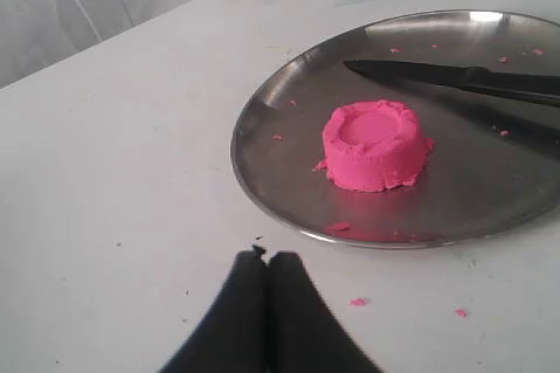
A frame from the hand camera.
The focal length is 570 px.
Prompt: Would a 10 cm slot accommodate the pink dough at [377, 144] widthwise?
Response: yes

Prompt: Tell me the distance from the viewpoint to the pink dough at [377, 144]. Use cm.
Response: Somewhere near 35.0 cm.

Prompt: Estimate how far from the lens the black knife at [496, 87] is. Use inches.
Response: It's about 14.5 in away.

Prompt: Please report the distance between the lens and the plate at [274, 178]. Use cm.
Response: That's 39.3 cm.

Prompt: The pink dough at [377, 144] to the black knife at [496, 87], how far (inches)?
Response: approx 3.5 in

